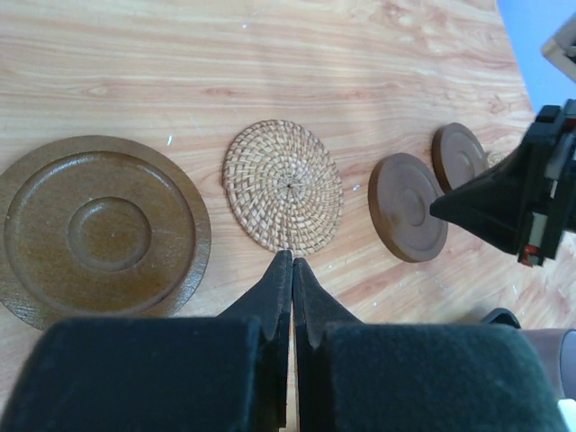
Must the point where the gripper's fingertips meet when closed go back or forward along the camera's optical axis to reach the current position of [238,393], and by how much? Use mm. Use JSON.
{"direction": "back", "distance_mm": 117}

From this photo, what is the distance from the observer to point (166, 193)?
0.681 ft

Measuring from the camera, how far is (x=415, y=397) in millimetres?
30

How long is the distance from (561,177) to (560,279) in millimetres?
434

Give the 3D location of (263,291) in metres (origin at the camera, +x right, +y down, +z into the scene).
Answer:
(-0.009, 0.021, 0.101)

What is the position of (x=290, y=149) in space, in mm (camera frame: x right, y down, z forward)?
(-3, -54, 274)

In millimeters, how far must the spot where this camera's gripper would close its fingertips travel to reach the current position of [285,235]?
106

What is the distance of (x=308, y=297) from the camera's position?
9.6 cm

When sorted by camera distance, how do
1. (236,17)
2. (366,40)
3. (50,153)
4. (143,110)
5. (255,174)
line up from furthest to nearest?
(366,40)
(236,17)
(255,174)
(143,110)
(50,153)

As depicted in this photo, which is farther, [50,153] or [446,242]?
[446,242]

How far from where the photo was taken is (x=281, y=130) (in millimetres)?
275

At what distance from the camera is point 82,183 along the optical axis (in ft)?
0.603

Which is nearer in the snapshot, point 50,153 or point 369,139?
point 50,153

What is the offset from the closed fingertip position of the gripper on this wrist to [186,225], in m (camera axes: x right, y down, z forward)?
(-0.063, -0.015, 0.061)

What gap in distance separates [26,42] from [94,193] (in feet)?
0.301

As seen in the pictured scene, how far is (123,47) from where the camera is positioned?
0.723 ft

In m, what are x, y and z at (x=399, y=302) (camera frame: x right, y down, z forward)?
(0.095, 0.075, 0.316)

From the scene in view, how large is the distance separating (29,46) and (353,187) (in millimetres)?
243

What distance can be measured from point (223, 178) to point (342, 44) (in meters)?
0.208

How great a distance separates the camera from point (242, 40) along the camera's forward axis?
27.7cm

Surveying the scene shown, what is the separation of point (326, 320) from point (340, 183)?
228 mm

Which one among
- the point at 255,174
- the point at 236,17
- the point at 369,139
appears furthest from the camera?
the point at 369,139

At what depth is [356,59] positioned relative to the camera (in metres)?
0.358

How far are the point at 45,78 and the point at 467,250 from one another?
1.355 feet

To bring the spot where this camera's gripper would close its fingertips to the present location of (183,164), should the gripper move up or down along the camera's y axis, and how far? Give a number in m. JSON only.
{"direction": "up", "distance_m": 0.054}

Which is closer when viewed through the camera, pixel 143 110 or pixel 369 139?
pixel 143 110

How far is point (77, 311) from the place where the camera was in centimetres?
17.0
